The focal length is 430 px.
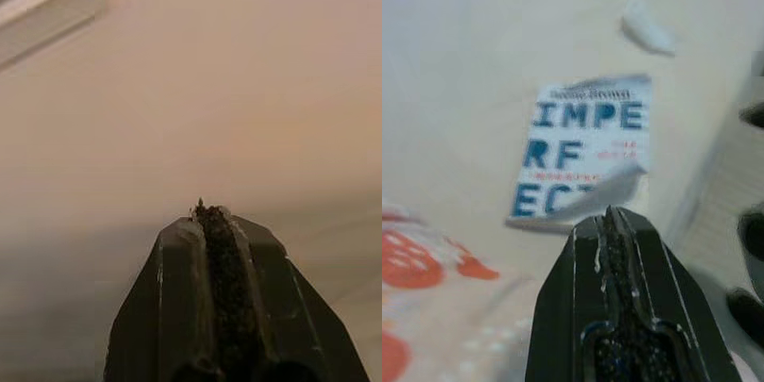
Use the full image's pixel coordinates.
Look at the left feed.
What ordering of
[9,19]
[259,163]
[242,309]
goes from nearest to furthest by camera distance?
[242,309]
[259,163]
[9,19]

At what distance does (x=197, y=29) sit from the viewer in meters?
0.142

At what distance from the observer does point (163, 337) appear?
6.1 cm

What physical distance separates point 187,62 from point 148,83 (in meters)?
0.014

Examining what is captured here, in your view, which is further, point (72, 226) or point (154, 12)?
point (154, 12)

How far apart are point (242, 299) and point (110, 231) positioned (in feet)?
0.209

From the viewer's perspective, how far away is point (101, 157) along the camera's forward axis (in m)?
0.124

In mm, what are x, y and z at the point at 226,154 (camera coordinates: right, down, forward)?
(10, -10, 122)

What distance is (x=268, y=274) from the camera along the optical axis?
0.073 m

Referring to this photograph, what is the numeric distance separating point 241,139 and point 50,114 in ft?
0.191

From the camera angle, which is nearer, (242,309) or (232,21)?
(242,309)

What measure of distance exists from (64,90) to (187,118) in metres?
0.041

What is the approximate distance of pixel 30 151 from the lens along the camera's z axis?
0.126 meters

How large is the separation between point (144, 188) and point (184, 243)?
0.043 m

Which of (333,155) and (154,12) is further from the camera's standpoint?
(154,12)

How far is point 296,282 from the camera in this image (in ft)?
0.240

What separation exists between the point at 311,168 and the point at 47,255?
82 mm

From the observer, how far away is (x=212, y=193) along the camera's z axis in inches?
4.66

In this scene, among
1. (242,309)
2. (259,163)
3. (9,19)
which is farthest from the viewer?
(9,19)

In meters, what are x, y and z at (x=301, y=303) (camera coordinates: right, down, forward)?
(0.017, 0.018, 0.069)

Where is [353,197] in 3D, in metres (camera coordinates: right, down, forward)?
(0.047, 0.002, 0.129)

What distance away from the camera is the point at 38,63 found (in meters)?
0.137

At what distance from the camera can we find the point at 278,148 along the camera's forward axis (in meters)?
0.123
